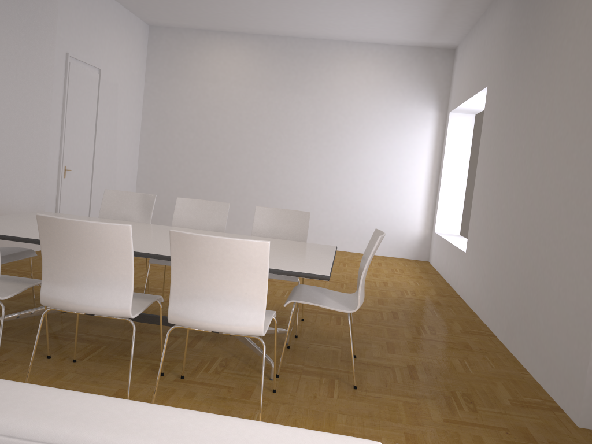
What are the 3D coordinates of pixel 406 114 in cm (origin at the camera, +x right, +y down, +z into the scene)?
(182, -160, 847)

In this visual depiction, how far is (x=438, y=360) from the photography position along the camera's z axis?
3.73 meters

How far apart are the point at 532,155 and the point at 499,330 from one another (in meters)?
1.53

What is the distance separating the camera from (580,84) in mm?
3349

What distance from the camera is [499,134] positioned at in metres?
5.13

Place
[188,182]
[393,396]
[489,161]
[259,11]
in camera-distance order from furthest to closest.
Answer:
[188,182], [259,11], [489,161], [393,396]

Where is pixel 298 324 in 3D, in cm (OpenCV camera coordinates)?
(2, 94, 426)

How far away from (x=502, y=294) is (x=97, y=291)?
11.2ft

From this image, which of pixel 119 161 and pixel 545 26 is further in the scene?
pixel 119 161

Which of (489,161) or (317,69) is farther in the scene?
(317,69)

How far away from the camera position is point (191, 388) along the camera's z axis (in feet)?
9.34

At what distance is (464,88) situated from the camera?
719 centimetres

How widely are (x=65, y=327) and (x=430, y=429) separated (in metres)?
2.52

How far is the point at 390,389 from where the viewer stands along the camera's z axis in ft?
10.2

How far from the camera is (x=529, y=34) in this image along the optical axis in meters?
4.53

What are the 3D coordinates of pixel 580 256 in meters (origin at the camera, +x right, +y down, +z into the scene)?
(1.71, 0.27, 3.07)

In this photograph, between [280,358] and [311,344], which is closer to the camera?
[280,358]

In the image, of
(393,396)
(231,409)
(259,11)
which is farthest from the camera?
(259,11)

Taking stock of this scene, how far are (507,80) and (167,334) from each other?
4180 mm

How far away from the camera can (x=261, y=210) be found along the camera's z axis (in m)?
4.39

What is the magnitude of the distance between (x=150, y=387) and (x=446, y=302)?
3.78m

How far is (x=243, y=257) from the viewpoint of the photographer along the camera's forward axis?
2.35m

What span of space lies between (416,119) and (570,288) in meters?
5.66
